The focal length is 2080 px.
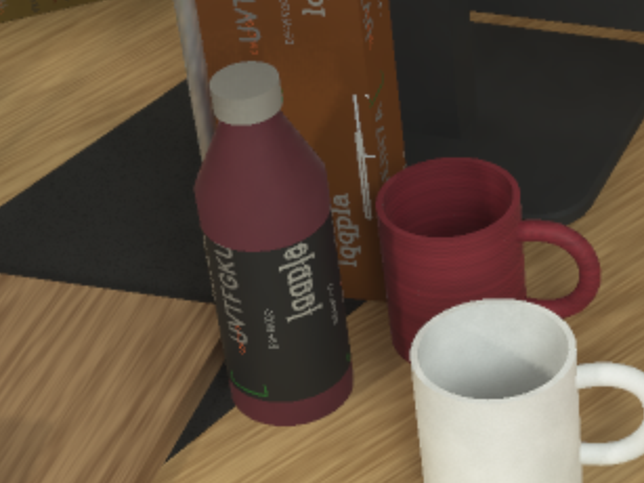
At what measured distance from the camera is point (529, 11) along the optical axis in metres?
1.094

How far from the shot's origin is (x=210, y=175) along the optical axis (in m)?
0.910

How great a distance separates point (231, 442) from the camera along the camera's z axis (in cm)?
97.1

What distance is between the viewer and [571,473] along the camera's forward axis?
0.900 meters

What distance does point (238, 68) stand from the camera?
0.903 m

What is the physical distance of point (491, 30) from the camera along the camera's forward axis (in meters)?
1.213
